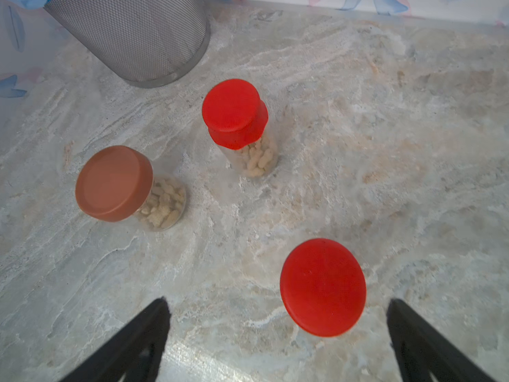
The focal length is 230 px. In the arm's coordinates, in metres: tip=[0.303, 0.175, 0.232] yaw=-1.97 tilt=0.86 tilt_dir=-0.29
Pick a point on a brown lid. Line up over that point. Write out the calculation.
Brown lid: pixel (114, 181)
Spot straight below the gripper: (297, 297)
Offset right in the image ≈ -0.207 m
Offset up in the image ≈ 0.108 m
Image right, in the arm's axes = (cos(yaw), sin(yaw)) = (cos(-1.97), sin(-1.97)) = (-0.389, -0.921)
Image up, in the arm's axes = (-sin(yaw), cos(yaw)) = (0.921, -0.389)
Move = offset right · image right + offset up · image up = -0.207 · (-0.389, -0.921) + 0.108 · (0.921, -0.389) = (0.180, 0.149) m
Target = tip + move = (0.303, 0.175) + (0.180, 0.149) = (0.483, 0.324) m
Length of the move = √(0.180² + 0.149²) = 0.234 m
Already lined up (within 0.02 m)? 0.234 ≥ 0.02, so no
